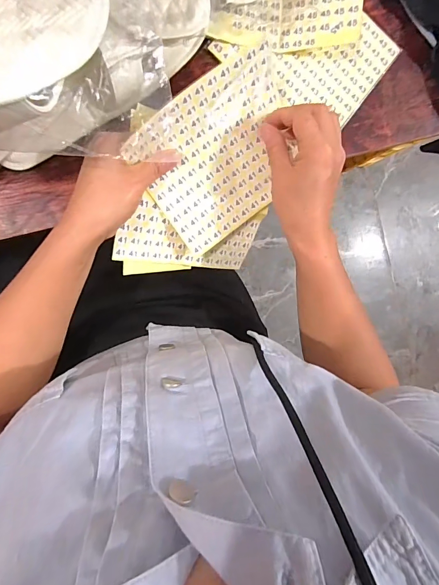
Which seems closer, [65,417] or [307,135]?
[65,417]

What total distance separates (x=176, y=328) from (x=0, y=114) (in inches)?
9.12

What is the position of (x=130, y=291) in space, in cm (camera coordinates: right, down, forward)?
(-11.2, -0.1, 45.1)

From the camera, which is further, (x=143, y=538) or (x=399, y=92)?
(x=399, y=92)

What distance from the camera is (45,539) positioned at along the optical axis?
6.93 inches

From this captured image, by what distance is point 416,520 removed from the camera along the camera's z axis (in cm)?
18.4

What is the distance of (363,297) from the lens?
47.42 inches

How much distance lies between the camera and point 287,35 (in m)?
0.395

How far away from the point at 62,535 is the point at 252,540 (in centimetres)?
10.0

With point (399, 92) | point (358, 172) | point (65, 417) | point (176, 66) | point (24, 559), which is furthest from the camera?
point (358, 172)

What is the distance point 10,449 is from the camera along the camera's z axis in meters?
0.227

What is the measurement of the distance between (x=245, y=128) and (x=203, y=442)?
31.0 centimetres

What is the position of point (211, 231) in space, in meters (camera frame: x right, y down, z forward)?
(-0.009, -0.069, 0.399)

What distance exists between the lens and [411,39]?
1.396 ft

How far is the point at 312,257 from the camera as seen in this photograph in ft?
1.199

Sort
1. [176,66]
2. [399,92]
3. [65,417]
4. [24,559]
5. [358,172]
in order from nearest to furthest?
[24,559] → [65,417] → [176,66] → [399,92] → [358,172]

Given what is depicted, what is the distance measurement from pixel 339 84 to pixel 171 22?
0.666 feet

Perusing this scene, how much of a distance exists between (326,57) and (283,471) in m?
0.434

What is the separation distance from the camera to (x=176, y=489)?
0.193 meters

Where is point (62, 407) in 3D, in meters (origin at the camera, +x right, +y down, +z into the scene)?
(-0.109, 0.079, 0.247)

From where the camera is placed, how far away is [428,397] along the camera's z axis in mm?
338

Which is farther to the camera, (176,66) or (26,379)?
(176,66)

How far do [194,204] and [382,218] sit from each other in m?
0.979
